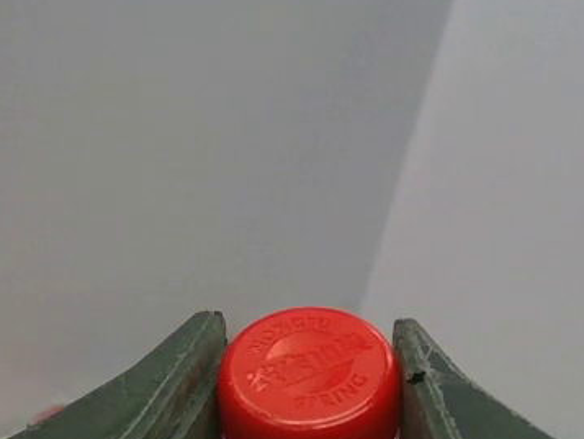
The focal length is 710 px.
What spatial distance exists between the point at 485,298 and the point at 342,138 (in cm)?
31.0

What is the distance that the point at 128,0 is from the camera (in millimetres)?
742

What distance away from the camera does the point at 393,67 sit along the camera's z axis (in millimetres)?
1017

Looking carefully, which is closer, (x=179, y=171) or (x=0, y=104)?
(x=0, y=104)

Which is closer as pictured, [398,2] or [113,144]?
[113,144]

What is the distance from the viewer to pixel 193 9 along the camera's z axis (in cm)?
79.1

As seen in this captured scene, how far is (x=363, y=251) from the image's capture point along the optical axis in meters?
1.157

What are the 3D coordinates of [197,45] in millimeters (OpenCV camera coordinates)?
(-105, -195, 814)

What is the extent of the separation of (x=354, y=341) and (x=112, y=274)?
797mm

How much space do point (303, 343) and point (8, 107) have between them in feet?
2.216

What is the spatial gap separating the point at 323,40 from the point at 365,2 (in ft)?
0.260

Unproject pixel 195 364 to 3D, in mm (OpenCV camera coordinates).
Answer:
(-15, 23, 112)

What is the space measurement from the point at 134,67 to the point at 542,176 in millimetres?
538

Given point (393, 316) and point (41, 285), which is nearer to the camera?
point (41, 285)

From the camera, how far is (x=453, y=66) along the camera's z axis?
1039 mm

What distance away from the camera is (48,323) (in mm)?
854

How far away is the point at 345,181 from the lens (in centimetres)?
106.0

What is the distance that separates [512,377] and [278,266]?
0.373 m

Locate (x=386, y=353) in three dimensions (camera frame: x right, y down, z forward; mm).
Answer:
(16, 22, 116)

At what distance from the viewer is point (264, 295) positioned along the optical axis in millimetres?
1063

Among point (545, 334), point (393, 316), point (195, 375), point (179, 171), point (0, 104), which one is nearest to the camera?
point (195, 375)

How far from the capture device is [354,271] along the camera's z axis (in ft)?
3.820

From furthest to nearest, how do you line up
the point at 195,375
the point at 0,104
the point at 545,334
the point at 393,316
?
the point at 393,316
the point at 545,334
the point at 0,104
the point at 195,375
